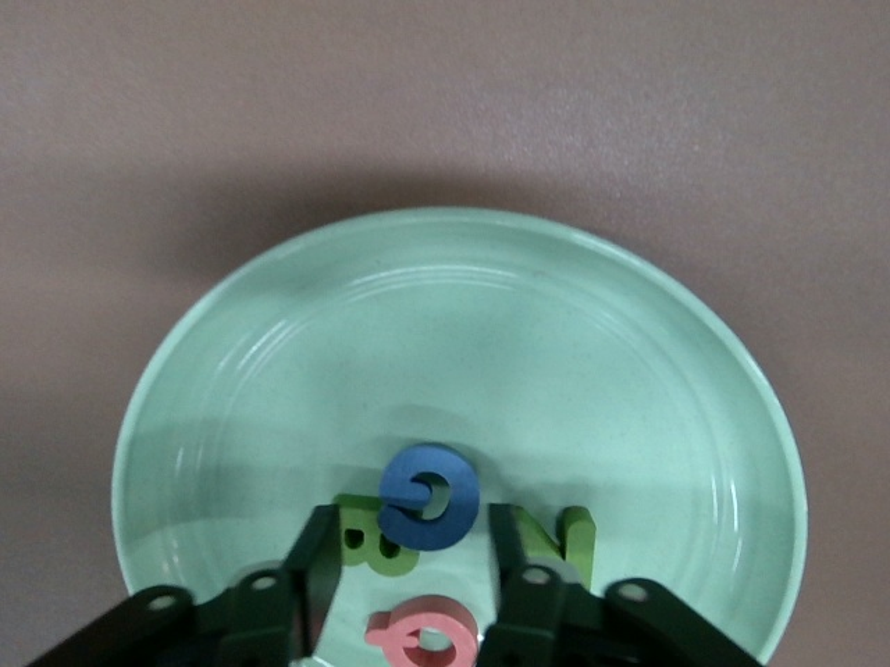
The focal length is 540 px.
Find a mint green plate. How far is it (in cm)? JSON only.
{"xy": [511, 339], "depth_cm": 15.9}
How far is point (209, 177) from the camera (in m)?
0.16
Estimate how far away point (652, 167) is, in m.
0.15
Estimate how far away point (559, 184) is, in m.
0.15
